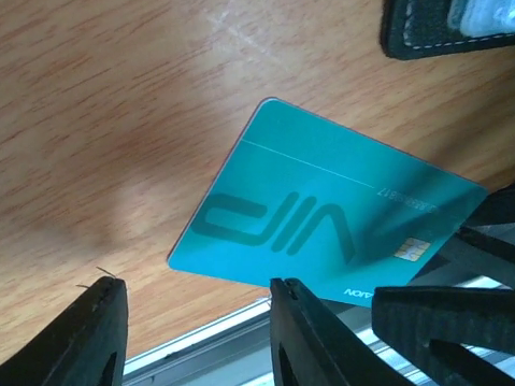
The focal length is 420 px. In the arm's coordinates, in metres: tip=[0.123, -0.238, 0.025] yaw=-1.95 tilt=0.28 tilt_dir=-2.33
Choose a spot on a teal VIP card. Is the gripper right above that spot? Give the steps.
Teal VIP card: pixel (315, 202)
Spot straight below the gripper: (182, 244)
Error right in the picture ~ 0.036 m
Error up in the picture ~ 0.008 m
Picture right, in the arm's axes = (cos(yaw), sin(yaw)) = (cos(-1.95), sin(-1.95)) = (-0.370, -0.929)
Picture up, in the arm's axes = (-sin(yaw), cos(yaw)) = (0.929, -0.370)
Move = error right * picture right + error up * picture up = 0.036 * (-0.370, -0.929) + 0.008 * (0.929, -0.370) = (-0.006, -0.036) m
New position = tip + move = (0.123, -0.238) + (-0.006, -0.036) = (0.117, -0.274) m
Length of the move = sqrt((-0.006)**2 + (-0.036)**2) = 0.036 m
Lined up (within 0.02 m)? 0.036 >= 0.02, so no
